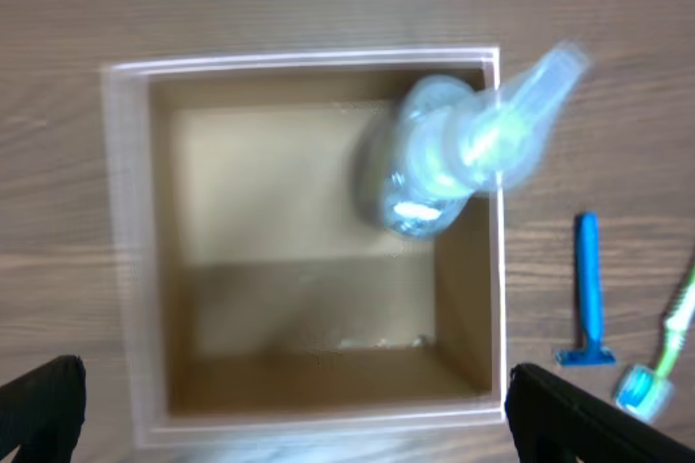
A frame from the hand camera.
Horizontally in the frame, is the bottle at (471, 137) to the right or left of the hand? right
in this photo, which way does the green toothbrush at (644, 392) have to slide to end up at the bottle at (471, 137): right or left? left
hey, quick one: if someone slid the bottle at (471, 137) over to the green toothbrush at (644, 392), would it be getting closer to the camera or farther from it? farther
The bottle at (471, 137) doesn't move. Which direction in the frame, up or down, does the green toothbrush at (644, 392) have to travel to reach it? up
